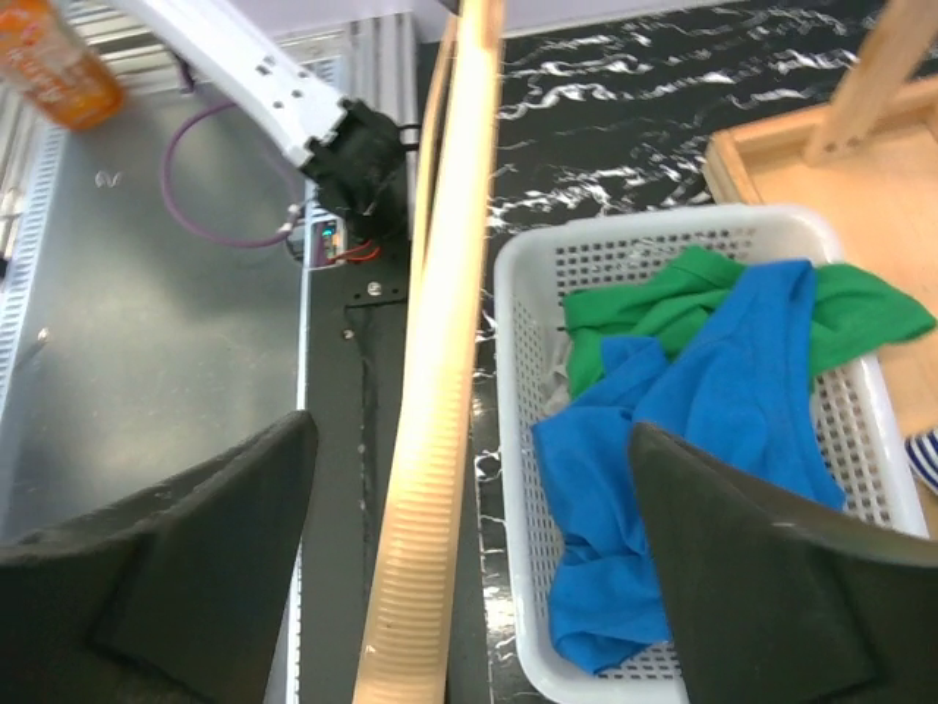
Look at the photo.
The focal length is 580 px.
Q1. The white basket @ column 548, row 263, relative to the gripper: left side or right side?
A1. Right, that's it.

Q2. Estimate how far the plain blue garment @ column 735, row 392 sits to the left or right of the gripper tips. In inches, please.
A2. Close to 7.0 inches right.

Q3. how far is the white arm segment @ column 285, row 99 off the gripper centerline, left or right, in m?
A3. 0.151 meters left, roughly.

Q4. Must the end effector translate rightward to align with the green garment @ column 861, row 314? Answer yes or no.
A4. yes

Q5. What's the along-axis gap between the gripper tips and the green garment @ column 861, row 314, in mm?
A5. Looks like 198 millimeters.

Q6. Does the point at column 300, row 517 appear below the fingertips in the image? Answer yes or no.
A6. Yes.

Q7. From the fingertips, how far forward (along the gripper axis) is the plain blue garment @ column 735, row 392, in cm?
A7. 15.0 centimeters or so.

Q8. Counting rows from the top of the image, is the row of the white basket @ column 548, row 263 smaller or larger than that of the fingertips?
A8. The row number is smaller for the white basket @ column 548, row 263.

